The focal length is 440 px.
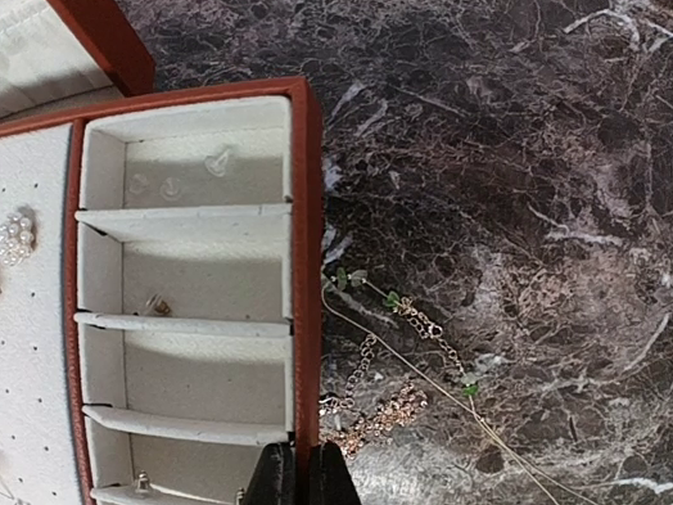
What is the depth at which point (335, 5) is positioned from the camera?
0.693ft

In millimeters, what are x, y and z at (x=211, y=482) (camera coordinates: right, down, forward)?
(-30, 57, 96)

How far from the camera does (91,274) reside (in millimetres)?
96

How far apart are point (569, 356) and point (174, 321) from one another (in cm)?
19.8

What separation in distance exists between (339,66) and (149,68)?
0.319ft

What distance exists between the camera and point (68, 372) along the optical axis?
0.304 feet

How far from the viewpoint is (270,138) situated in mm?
96

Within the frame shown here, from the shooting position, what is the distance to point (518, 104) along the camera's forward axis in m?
0.207

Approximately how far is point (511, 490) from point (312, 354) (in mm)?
188

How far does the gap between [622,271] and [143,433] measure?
9.11 inches

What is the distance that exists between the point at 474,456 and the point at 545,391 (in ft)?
0.163

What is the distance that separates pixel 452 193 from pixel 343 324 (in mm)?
82

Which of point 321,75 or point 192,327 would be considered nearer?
point 192,327

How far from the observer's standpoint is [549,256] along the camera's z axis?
20.6 cm

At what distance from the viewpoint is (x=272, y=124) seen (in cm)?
9.4

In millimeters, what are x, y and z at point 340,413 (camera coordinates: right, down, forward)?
(3, 80, 209)

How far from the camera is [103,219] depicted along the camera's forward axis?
9.1cm

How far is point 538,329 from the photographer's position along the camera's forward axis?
20.6 centimetres

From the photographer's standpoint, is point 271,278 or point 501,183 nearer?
point 271,278

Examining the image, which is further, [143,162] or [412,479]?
[412,479]

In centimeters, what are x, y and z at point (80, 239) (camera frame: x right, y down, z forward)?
(-6.1, -0.3, 9.3)
